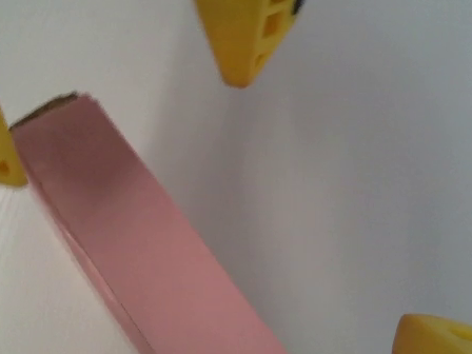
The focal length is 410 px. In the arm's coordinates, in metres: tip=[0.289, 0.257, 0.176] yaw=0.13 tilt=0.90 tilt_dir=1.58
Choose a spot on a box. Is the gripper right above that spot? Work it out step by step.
Box: pixel (157, 261)
Where the gripper would land: (170, 344)
Offset right in the image ≈ -0.005 m
Offset up in the image ≈ 0.028 m
Image right, in the arm's axes = (cos(yaw), sin(yaw)) = (cos(0.13), sin(0.13)) = (0.992, 0.130)
Image up, in the arm's axes = (-sin(yaw), cos(yaw)) = (-0.130, 0.992)
Move = offset right × image right + offset up × image up = -0.005 × (0.992, 0.130) + 0.028 × (-0.130, 0.992) = (-0.009, 0.027) m
New position = tip + move = (0.289, 0.257) + (-0.009, 0.027) = (0.280, 0.284) m
Length of the move = √((-0.009)² + 0.027²) = 0.028 m
Lined up (within 0.02 m)? 0.028 ≥ 0.02, so no
